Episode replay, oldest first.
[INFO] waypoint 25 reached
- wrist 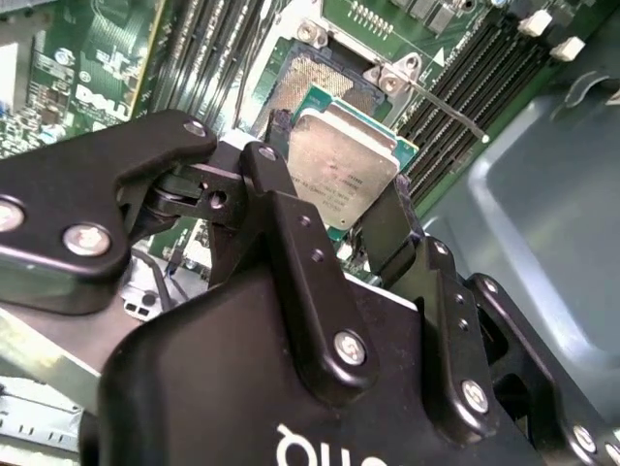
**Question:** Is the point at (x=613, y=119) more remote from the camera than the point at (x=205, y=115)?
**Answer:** no

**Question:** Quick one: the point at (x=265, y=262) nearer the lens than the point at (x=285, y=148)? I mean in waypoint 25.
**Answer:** yes

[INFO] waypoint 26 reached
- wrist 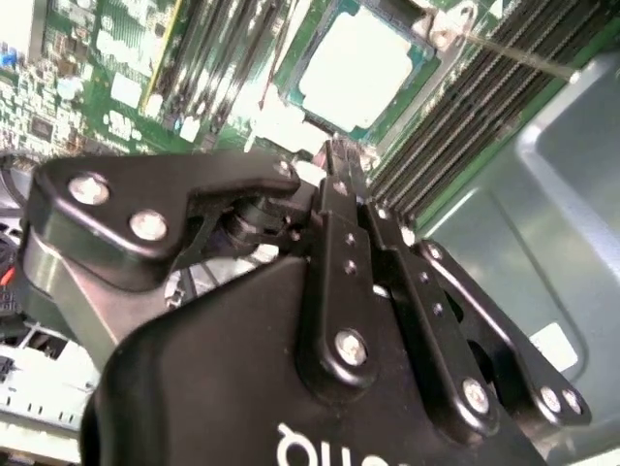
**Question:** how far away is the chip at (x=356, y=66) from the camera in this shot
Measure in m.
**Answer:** The camera is 0.175 metres from the chip at (x=356, y=66).

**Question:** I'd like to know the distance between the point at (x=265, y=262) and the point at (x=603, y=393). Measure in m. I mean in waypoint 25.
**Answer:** Close to 0.103 metres.

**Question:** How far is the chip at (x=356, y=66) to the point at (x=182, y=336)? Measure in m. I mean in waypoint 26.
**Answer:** Roughly 0.153 metres.

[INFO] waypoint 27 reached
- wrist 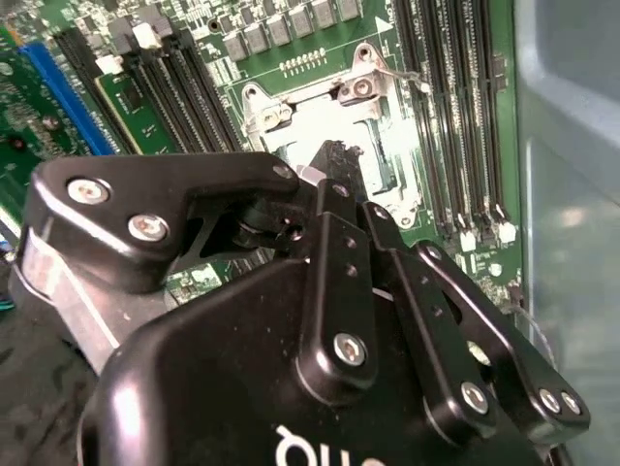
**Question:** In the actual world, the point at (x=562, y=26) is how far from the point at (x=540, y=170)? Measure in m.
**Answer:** Roughly 0.065 metres.

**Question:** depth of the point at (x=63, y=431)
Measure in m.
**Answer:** It's roughly 0.239 metres from the lens.

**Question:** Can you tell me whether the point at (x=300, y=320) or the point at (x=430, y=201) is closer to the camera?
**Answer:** The nearer one is the point at (x=300, y=320).

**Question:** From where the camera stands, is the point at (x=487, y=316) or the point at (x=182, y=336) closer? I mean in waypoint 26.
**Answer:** The point at (x=182, y=336), by the look of it.

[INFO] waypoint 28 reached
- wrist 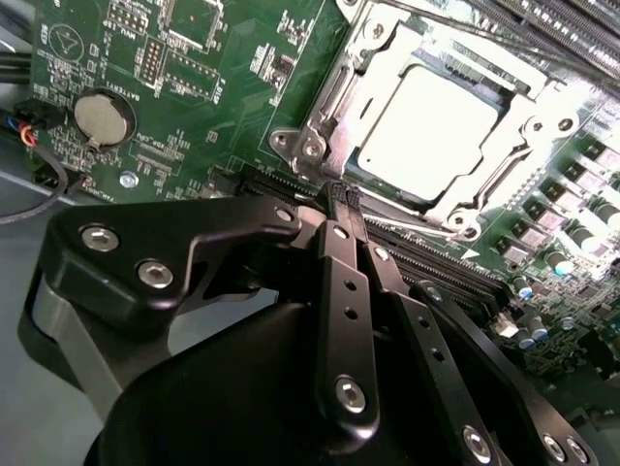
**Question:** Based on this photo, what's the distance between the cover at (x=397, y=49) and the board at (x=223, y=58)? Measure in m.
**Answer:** Roughly 0.061 metres in a straight line.

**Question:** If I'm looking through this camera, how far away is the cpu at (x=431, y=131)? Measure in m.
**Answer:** Estimated at 0.142 metres.

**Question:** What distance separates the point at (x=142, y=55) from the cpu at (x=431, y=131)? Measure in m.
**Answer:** Approximately 0.110 metres.

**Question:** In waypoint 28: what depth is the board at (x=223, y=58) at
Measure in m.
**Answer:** That's 0.139 metres.

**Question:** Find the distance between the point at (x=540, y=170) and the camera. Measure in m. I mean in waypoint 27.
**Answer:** It's 0.180 metres away.

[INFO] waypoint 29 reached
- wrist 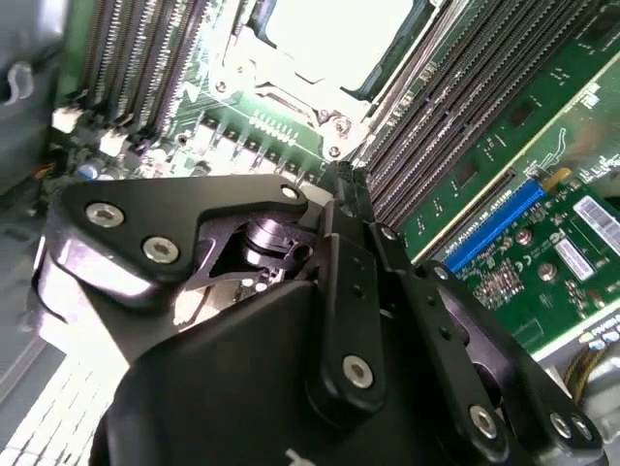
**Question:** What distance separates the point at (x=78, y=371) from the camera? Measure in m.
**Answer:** The depth is 0.163 metres.

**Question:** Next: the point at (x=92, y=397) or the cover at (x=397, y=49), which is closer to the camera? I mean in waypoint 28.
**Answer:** Pretty sure it's the point at (x=92, y=397).

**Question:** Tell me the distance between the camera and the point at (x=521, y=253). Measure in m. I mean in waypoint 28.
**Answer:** About 0.171 metres from the camera.

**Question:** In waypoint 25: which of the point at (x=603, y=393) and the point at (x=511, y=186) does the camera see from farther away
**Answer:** The point at (x=511, y=186) is the more distant one.

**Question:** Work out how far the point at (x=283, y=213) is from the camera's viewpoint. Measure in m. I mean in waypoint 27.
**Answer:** It's about 0.118 metres away.

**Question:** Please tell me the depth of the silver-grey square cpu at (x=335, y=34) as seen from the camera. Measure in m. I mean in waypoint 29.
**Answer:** The silver-grey square cpu at (x=335, y=34) sits about 0.141 metres away.

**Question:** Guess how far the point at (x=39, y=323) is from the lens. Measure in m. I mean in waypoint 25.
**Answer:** Looks like 0.059 metres.

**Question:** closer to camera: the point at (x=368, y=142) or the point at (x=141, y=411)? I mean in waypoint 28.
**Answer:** Should be the point at (x=141, y=411).

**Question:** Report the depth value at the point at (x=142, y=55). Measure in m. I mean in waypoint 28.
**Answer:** It's roughly 0.139 metres from the lens.

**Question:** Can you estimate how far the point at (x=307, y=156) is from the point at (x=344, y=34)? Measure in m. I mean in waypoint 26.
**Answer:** Straight line: 0.063 metres.

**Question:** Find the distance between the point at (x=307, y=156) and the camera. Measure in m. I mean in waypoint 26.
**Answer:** Roughly 0.208 metres from the viewpoint.

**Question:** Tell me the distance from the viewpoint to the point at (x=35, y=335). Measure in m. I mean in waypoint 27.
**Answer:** Depth: 0.244 metres.

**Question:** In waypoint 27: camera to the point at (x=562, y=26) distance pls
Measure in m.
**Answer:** 0.138 metres or so.

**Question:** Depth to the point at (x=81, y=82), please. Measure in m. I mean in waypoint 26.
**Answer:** Its depth is about 0.192 metres.

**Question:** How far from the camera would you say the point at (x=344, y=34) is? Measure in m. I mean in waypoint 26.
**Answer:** It's 0.167 metres away.

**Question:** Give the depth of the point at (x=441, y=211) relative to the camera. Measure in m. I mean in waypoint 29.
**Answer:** 0.165 metres, roughly.

